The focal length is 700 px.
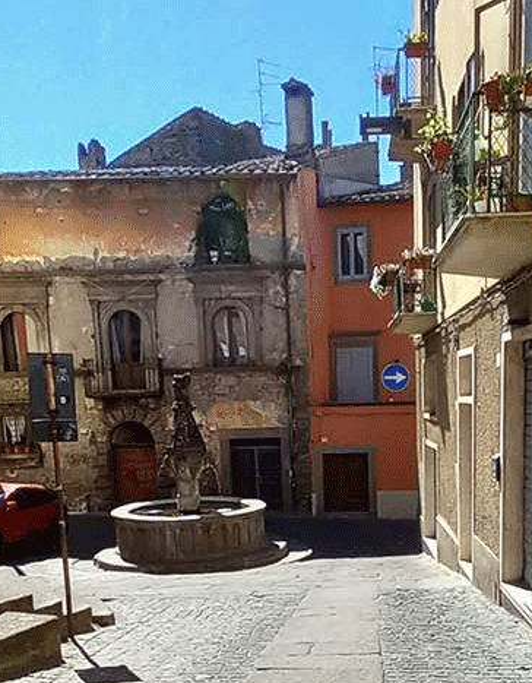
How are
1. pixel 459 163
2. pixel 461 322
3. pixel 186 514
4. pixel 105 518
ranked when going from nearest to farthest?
pixel 459 163, pixel 461 322, pixel 186 514, pixel 105 518

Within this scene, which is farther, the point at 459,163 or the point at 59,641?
the point at 459,163

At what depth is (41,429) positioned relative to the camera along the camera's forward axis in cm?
733

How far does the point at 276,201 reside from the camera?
66.2 ft

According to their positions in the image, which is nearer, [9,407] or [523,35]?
[523,35]

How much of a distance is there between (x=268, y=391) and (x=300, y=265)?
12.1ft

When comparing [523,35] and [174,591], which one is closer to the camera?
[523,35]

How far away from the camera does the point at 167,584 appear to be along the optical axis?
10.3m

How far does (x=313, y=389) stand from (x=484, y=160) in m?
14.5

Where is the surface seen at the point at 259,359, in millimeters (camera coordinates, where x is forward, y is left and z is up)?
(20189, 254, -499)

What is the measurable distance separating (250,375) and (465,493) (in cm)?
1105

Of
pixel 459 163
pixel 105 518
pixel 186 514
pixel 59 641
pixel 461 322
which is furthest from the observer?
pixel 105 518

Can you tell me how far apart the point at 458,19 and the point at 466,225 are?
484 cm

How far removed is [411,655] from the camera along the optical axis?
538 centimetres

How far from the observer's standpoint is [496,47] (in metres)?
7.42

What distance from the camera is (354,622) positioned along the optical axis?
667 cm

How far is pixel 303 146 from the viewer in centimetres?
2243

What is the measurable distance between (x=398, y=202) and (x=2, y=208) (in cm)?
1140

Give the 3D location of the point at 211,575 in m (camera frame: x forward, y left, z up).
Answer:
(11.08, 0.90, -3.68)

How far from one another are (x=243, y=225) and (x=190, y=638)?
49.4 ft

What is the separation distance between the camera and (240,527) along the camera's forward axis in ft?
39.5

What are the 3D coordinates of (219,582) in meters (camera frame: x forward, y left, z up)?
(10.23, 0.70, -3.50)

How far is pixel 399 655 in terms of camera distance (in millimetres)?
5379
